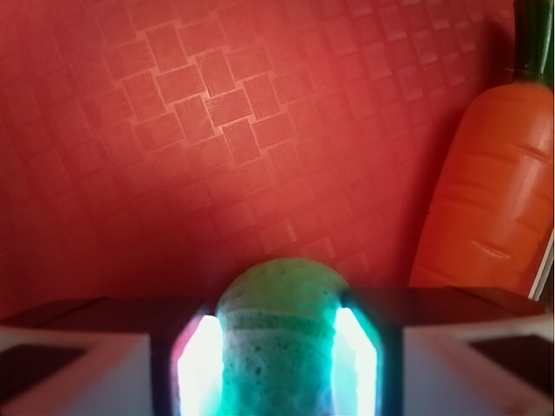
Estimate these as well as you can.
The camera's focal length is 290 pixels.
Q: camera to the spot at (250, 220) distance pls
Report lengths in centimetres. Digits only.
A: 7.4
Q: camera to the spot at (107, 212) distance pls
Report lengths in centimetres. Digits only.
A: 6.7
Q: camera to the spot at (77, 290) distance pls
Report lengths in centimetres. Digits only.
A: 6.7
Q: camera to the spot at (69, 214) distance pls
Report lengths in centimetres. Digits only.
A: 6.5
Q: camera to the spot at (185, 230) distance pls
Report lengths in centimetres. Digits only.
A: 7.1
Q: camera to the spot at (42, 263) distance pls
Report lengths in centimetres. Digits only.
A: 6.5
